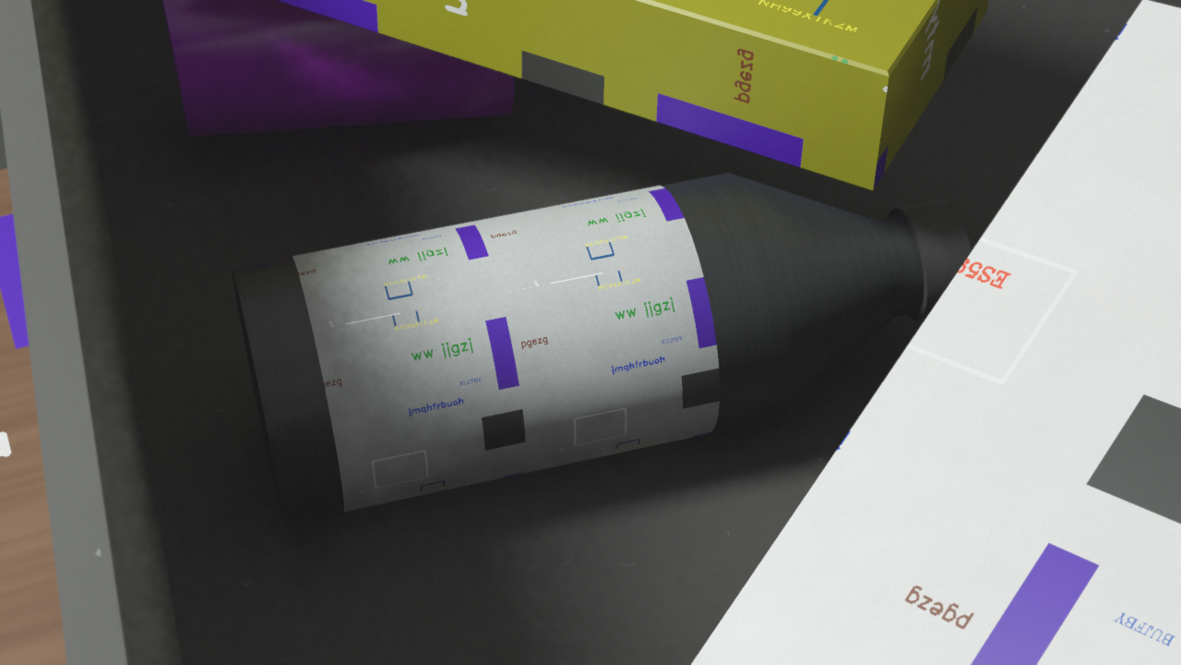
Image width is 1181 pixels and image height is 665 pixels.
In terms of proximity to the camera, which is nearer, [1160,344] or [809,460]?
[1160,344]

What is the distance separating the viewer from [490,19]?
559 millimetres

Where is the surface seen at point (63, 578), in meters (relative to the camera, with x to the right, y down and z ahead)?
(-0.079, 0.037, 0.324)

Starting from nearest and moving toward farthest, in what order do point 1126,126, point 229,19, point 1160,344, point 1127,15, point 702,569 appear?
point 1160,344, point 1126,126, point 702,569, point 229,19, point 1127,15

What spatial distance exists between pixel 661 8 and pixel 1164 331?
14.8 centimetres

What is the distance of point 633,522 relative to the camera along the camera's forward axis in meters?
0.55

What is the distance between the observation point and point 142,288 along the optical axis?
2.026ft

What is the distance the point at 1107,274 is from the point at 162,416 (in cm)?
25.3

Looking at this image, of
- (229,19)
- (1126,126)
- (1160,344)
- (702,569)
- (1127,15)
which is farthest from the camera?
(1127,15)

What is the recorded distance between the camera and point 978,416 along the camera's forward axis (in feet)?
1.55

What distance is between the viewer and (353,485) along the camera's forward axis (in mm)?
524

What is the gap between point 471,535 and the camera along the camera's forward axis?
54.9 centimetres

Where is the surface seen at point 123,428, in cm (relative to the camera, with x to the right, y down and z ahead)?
(-9.8, 2.0, 45.8)

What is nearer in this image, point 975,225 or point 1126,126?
point 1126,126

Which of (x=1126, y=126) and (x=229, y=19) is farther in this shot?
(x=229, y=19)

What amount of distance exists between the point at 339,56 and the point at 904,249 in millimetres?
175

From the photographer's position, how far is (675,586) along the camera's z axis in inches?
21.08

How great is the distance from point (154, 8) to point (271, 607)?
0.26m

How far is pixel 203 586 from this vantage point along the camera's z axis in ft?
1.77

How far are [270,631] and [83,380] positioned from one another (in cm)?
18.5

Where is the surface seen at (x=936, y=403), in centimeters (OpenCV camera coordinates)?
(7.6, 1.6, 47.8)

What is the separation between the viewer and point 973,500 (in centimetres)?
46.0

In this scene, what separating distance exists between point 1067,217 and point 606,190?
0.19 meters
